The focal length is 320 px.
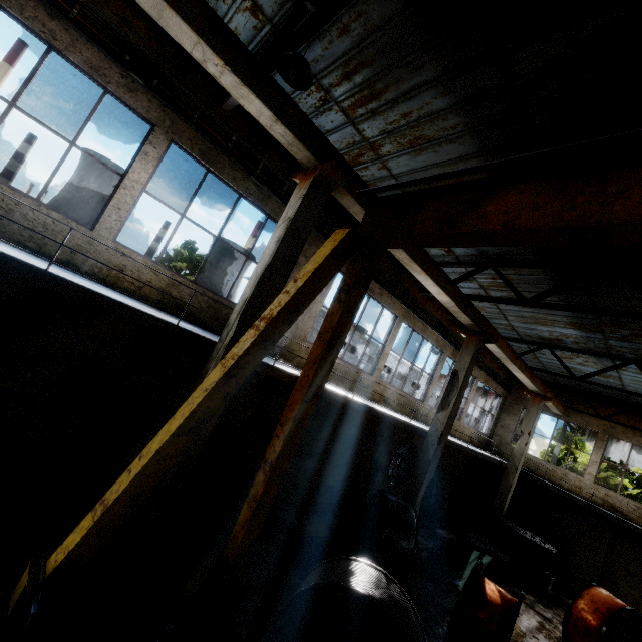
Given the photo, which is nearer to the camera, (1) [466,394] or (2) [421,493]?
(2) [421,493]

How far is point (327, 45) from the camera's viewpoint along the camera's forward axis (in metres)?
5.66

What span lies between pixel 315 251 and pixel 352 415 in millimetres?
6311

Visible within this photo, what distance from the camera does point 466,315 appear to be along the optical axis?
1000cm

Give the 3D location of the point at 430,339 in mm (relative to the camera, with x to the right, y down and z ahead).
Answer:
(4946, 836, 14453)

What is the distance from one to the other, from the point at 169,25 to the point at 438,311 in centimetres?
1299

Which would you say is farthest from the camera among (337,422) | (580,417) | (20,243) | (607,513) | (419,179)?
(580,417)

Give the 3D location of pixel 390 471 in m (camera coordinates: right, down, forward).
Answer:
(3.39, 7.34, 15.62)

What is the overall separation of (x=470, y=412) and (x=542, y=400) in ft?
192

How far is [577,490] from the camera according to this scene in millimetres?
16750

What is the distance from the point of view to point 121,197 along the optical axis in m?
6.71

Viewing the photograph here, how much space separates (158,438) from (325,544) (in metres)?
5.85

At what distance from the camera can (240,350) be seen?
4340 mm

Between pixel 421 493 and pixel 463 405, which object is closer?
pixel 421 493

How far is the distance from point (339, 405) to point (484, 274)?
673cm

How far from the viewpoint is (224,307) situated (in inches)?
332

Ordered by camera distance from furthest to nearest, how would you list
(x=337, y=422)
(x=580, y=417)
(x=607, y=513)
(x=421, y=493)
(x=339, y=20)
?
(x=580, y=417) → (x=607, y=513) → (x=337, y=422) → (x=421, y=493) → (x=339, y=20)

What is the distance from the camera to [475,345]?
10.7 meters

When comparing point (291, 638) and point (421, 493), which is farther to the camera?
point (421, 493)

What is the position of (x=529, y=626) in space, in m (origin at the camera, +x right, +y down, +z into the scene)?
(6.38, 9.37, 9.84)

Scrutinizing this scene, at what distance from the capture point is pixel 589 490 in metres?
16.4

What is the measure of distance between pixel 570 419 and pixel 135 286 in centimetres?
2218

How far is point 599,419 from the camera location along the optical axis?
17.3 metres
